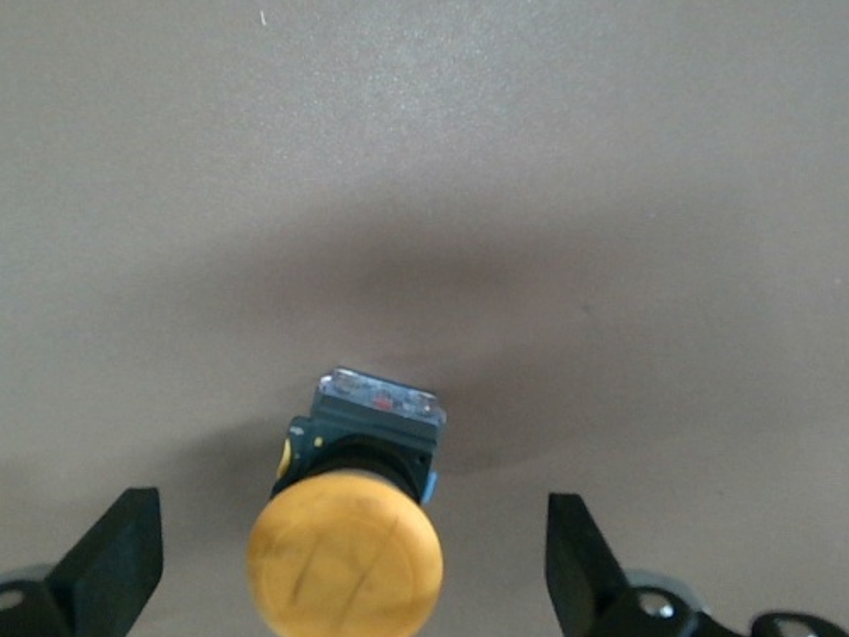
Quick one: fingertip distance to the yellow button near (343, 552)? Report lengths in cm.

about 3.7 cm

